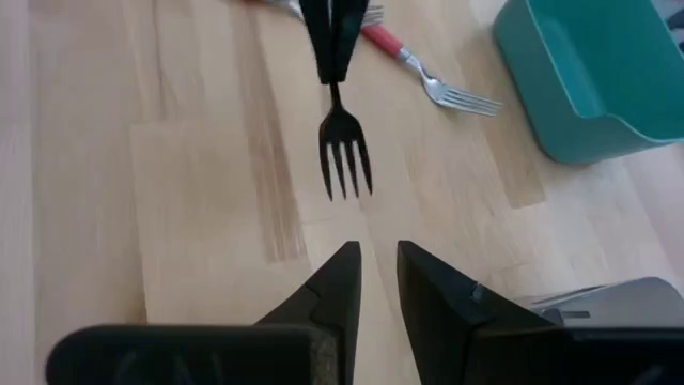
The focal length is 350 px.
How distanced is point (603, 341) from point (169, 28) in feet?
0.909

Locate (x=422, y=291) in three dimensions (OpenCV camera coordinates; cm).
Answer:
(1.8, 2.3, 8.0)

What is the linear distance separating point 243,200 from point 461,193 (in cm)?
16.9

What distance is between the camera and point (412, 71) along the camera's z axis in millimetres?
304

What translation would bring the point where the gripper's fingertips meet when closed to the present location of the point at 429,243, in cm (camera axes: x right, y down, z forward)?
(5.1, 1.8, 14.2)

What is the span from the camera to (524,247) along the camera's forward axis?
0.283 m

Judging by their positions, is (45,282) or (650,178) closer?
(45,282)

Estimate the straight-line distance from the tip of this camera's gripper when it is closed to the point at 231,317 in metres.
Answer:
0.120

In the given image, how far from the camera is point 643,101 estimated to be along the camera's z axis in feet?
1.173

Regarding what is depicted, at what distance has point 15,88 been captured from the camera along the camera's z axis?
18.9 cm

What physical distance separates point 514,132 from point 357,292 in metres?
0.302

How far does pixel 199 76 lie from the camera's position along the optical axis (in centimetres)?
23.1

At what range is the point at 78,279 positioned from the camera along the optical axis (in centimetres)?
17.1

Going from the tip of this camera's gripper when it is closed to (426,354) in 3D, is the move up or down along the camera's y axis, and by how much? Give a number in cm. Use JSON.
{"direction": "down", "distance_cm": 1.9}

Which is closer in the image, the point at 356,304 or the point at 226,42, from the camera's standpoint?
the point at 356,304

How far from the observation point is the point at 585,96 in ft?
1.263

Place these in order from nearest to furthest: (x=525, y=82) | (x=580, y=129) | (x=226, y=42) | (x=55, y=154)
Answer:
(x=55, y=154)
(x=226, y=42)
(x=580, y=129)
(x=525, y=82)

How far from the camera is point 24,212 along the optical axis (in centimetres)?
17.3

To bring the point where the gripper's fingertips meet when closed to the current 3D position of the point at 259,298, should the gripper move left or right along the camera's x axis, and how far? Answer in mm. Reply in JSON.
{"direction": "left", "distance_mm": 60}

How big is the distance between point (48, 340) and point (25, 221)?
0.060 m

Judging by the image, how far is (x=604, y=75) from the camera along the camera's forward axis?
383 mm

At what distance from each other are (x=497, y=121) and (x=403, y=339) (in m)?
0.217

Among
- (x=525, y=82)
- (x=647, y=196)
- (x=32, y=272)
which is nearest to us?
(x=32, y=272)

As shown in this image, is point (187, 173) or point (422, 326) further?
point (187, 173)

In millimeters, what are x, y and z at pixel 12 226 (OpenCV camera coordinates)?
(-164, 17, 169)

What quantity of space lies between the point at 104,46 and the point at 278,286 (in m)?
0.184

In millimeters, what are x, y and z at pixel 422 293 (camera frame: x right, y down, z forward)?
(18, 23, 80)
